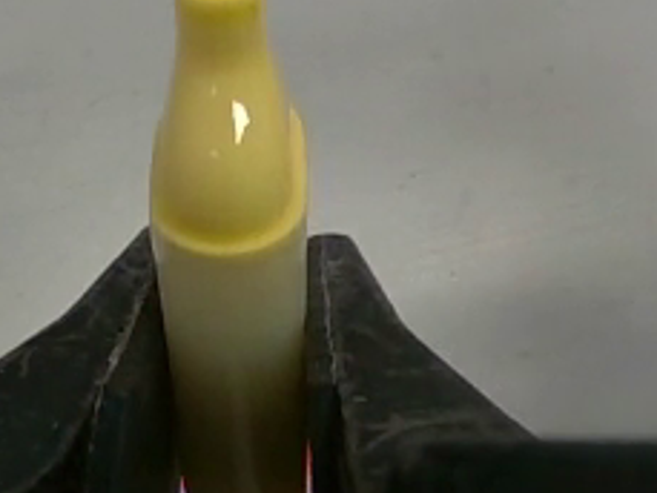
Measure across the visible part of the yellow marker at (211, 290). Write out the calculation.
Actual span ≈ 1.4 cm
Opposite edges: (159, 290), (305, 290)
Apparent span = 305 − 159 = 146 px
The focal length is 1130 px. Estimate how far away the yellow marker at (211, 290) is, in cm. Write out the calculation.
Distance from the camera = focal length × actual span / apparent span = 1130 × 1.4 / 146 = 10.8 cm
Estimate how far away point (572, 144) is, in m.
0.386
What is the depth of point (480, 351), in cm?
35.7
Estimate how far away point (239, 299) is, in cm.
10.4
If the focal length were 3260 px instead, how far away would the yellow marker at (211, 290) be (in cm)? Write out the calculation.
Distance from the camera = focal length × actual span / apparent span = 3260 × 1.4 / 146 = 31.3 cm
